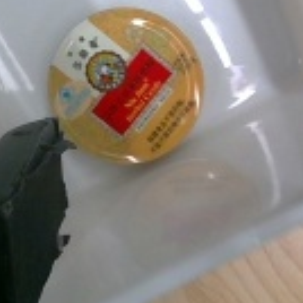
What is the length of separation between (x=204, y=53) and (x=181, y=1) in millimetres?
28

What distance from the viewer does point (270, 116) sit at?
242 millimetres

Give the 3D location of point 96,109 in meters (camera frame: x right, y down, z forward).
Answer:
(-0.026, -0.020, 0.228)

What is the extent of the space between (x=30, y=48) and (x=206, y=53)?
8.6 cm

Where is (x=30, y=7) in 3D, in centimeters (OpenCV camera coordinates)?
(-5.8, -6.9, 23.2)

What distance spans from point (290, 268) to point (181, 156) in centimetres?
8.7

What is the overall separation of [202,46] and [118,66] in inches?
1.79

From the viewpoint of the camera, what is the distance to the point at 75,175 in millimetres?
243

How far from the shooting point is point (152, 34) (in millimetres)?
223

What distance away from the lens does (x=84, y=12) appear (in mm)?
234

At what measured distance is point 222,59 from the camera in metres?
0.242

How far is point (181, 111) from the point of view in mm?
230

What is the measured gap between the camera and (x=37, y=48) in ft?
0.773

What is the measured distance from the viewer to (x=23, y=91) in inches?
9.40
